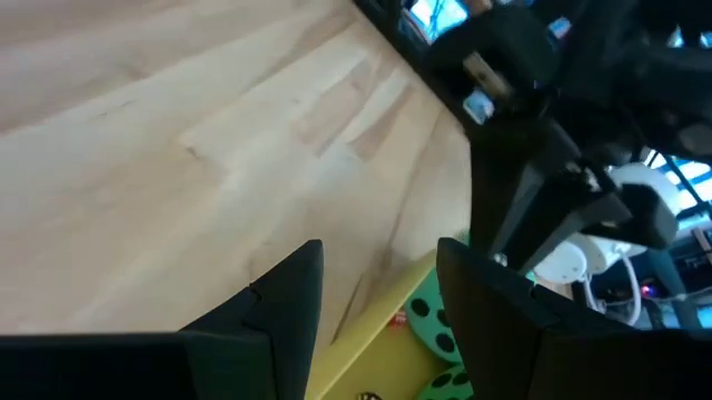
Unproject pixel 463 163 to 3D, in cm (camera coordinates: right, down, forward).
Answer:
(16.5, -5.4, 54.5)

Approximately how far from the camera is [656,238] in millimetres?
217

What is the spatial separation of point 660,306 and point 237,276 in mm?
3722

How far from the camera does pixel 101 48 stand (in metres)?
0.246

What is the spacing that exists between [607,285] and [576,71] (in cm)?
350.9

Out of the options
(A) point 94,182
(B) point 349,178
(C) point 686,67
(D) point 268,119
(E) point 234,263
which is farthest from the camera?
(B) point 349,178

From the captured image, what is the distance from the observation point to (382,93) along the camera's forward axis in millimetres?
482

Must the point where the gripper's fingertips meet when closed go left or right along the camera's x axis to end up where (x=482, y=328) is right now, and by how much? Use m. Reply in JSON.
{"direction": "right", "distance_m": 0.018}

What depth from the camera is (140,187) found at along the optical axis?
220mm

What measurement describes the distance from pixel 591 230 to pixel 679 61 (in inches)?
4.89

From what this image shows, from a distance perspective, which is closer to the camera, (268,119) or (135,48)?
(135,48)

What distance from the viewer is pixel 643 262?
9.402 ft

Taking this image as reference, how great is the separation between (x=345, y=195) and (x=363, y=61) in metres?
0.236

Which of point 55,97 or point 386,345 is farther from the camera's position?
point 386,345

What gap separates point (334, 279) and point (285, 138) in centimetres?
13.0

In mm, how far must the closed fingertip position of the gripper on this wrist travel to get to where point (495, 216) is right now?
104

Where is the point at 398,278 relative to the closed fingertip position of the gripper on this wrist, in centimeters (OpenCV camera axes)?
(3.1, 5.2, 22.2)

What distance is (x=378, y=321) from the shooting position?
0.726ft

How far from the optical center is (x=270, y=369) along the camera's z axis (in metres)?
0.061

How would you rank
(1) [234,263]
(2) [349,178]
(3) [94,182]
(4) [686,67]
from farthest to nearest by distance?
(2) [349,178]
(1) [234,263]
(3) [94,182]
(4) [686,67]

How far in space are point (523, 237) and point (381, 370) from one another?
5.59 inches

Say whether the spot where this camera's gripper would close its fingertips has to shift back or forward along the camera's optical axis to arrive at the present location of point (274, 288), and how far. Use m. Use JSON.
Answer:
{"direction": "back", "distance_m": 0.034}

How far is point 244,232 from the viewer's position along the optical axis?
9.90 inches

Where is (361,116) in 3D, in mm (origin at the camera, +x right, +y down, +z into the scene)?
(9, -97, 422)

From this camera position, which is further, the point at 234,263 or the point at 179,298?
the point at 234,263

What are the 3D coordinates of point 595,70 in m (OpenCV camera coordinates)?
(0.123, -0.066, 0.182)

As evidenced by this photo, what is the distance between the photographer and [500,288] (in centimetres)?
7.4
